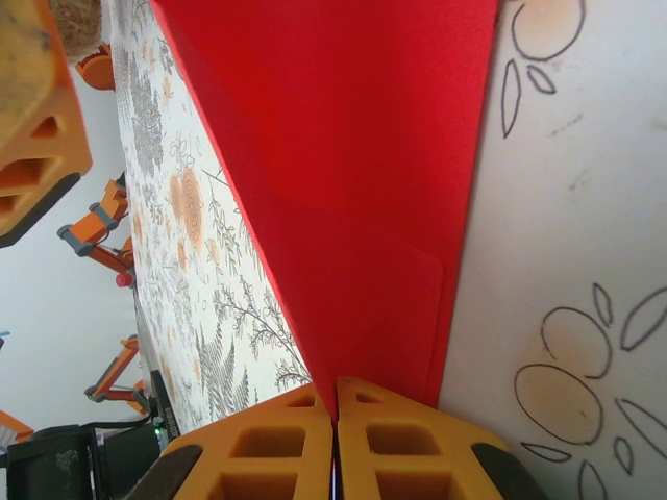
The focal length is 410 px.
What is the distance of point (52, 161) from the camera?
0.078 metres

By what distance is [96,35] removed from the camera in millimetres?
367

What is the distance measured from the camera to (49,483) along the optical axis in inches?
14.18

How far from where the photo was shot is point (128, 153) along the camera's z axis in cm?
46.1

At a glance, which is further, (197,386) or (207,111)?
(197,386)

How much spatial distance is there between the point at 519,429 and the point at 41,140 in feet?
0.296

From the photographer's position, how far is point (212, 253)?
20.9cm

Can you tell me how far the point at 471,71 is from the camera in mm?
61

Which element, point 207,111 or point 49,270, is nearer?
point 207,111

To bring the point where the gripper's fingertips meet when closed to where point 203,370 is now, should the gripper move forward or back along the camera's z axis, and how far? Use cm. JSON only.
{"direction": "forward", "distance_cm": 17.3}

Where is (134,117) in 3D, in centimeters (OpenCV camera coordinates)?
(-18.7, -12.3, 38.1)

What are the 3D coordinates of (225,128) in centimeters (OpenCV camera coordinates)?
(-1.8, -2.0, 6.8)

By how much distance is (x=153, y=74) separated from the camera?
0.280 metres

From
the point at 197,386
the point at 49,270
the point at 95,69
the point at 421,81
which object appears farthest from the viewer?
the point at 49,270

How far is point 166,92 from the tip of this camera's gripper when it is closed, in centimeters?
23.1

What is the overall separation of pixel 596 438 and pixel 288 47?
7.4 centimetres

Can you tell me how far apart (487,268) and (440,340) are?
0.018 meters

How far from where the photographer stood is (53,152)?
7.4 centimetres

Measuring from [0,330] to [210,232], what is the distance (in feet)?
1.914

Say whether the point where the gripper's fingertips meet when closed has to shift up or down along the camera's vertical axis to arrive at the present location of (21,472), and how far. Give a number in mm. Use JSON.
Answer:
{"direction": "down", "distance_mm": 160}

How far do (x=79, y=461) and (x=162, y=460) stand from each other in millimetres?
426

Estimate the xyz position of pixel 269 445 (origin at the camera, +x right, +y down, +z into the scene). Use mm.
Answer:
(-12, 35, 74)

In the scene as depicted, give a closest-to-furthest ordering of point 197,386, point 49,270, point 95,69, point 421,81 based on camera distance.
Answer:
1. point 421,81
2. point 197,386
3. point 95,69
4. point 49,270

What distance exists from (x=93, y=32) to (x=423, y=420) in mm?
434

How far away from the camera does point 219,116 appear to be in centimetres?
6.8

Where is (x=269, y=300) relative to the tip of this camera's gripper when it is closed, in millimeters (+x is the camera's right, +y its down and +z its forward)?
(-24, -16, 55)

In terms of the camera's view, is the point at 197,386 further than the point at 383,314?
Yes
